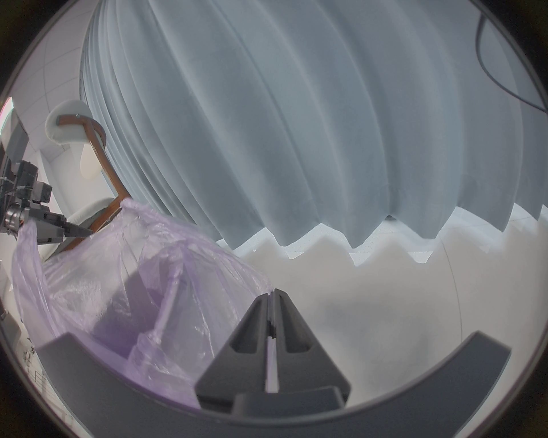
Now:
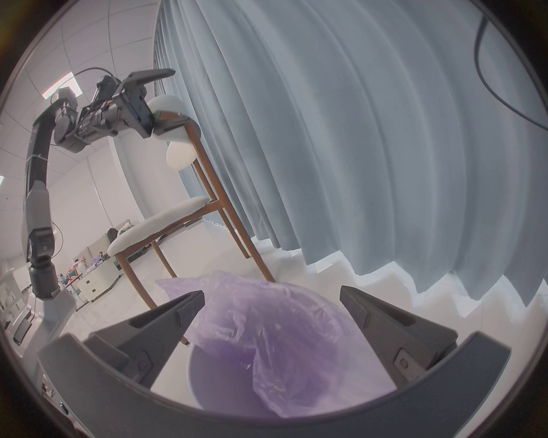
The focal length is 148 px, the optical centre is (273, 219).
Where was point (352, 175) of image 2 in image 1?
[235, 130]
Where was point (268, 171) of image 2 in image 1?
[172, 158]
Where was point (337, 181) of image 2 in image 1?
[221, 141]
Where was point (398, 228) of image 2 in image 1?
[310, 181]
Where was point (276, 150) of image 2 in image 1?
[169, 131]
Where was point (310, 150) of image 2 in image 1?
[204, 123]
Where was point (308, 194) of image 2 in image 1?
[210, 170]
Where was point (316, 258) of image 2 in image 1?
[240, 240]
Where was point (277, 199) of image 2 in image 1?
[188, 186]
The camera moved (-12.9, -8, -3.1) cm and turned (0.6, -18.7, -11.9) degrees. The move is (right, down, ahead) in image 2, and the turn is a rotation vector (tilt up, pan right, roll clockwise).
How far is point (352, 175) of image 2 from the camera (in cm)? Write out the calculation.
Match in image 1: (235, 130)
Lens distortion: too large to triangulate
Estimated depth ≈ 30.1 cm
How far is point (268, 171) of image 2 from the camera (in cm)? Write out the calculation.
Match in image 1: (172, 158)
Lens distortion: too large to triangulate
Estimated depth ≈ 56.0 cm
